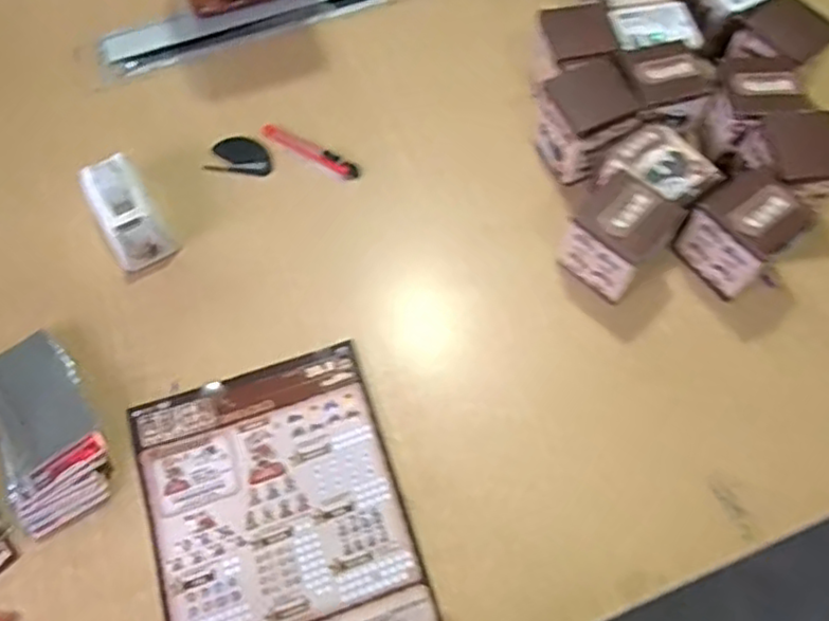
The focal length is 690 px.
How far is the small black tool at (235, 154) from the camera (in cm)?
74.8
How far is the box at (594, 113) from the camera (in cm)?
69.8
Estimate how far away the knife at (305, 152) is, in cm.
74.7
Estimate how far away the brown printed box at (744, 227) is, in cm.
63.8
